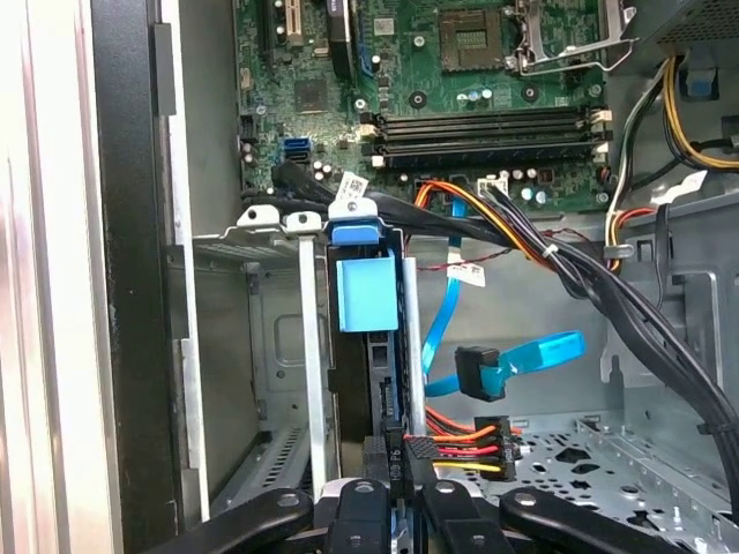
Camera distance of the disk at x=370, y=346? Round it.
Approximately 17 centimetres.
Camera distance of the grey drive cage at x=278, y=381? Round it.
Approximately 32 centimetres.
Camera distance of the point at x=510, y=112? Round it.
Approximately 30 centimetres.
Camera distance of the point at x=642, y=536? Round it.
Approximately 9 centimetres.
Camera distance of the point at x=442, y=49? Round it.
Approximately 30 centimetres.
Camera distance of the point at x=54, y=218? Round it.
Approximately 33 centimetres.
